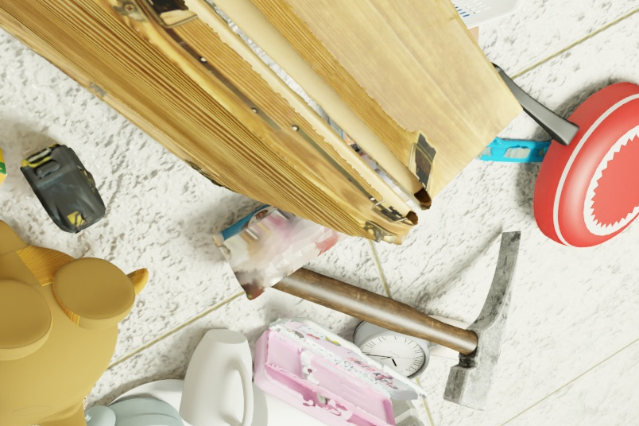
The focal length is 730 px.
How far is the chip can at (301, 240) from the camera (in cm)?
70.5
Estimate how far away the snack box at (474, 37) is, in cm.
68.0
